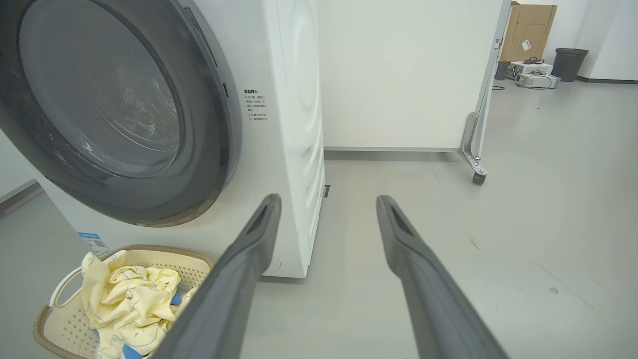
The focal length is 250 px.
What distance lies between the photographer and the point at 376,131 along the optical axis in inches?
36.25

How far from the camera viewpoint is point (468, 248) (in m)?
0.610

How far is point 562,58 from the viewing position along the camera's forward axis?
206.1 centimetres

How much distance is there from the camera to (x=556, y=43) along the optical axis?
2.184 meters

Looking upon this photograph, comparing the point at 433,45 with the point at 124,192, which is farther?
the point at 433,45

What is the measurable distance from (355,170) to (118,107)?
750mm

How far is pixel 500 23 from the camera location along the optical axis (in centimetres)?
72.9

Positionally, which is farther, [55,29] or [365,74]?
[365,74]

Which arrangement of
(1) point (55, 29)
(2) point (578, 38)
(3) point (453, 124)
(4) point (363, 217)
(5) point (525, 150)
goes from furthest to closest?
(2) point (578, 38) > (5) point (525, 150) > (3) point (453, 124) > (4) point (363, 217) > (1) point (55, 29)

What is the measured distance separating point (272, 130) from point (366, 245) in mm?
425

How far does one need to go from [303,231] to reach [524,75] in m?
2.519

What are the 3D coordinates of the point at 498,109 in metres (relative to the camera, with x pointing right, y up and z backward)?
(1.138, 0.422, -1.516)

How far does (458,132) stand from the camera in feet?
2.969

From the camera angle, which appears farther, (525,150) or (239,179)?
(525,150)

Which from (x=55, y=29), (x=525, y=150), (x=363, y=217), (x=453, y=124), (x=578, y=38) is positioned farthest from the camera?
(x=578, y=38)

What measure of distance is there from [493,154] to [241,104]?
1085 millimetres

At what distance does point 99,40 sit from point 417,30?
31.15 inches

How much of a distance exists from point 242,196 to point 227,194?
0.087 feet

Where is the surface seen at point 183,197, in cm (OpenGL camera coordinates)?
(-21.1, -3.2, -38.3)

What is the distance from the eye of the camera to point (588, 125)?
4.048ft

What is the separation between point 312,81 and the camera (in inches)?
21.85

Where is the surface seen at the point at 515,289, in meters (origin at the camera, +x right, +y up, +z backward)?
(0.423, -0.242, -0.508)

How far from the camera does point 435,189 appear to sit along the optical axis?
32.65 inches
